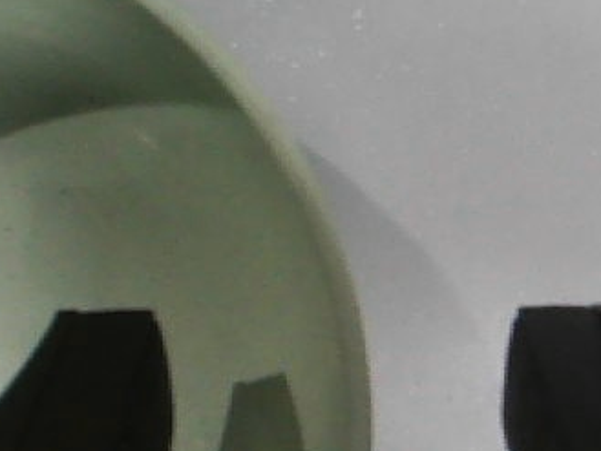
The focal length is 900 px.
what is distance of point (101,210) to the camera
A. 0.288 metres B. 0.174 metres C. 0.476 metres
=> B
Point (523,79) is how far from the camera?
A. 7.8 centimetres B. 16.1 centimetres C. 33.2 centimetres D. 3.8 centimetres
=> B
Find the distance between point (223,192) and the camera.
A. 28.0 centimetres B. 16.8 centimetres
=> B
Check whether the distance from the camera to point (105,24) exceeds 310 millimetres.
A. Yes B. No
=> B
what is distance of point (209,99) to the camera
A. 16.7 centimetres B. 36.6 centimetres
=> A
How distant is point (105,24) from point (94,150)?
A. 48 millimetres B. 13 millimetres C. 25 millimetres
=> C
